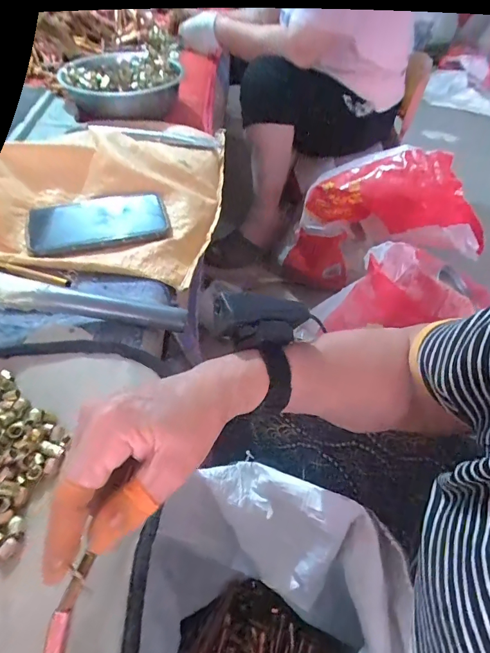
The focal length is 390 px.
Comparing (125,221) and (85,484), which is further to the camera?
(125,221)

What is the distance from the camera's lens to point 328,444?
0.37 metres

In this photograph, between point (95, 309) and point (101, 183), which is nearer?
point (95, 309)

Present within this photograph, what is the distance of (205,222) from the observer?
517 mm

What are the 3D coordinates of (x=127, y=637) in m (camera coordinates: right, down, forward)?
(-0.074, 0.195, 0.243)

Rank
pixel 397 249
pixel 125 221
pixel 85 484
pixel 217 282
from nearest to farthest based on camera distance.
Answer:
1. pixel 85 484
2. pixel 125 221
3. pixel 397 249
4. pixel 217 282

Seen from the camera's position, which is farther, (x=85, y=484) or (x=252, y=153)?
(x=252, y=153)

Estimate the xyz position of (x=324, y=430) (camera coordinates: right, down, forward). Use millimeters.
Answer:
(76, 100, 372)

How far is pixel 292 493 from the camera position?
14.40 inches

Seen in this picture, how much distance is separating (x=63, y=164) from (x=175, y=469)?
0.46m

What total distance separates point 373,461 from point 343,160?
932 mm

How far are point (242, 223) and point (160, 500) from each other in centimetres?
109.6

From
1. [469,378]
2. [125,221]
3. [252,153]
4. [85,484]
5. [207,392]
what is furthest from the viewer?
[252,153]

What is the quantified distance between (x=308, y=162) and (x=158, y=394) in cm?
112.9

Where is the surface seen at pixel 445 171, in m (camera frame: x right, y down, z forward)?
(0.379, -0.293, 0.731)

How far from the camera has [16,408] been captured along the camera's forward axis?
12.45 inches

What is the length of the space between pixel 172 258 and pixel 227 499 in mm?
273

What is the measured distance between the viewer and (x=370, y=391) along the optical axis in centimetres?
32.9

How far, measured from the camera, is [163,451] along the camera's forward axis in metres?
0.21

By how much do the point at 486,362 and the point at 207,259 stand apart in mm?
958

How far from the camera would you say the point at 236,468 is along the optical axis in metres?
0.38

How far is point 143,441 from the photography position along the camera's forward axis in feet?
0.68

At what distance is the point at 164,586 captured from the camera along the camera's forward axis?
39.4cm
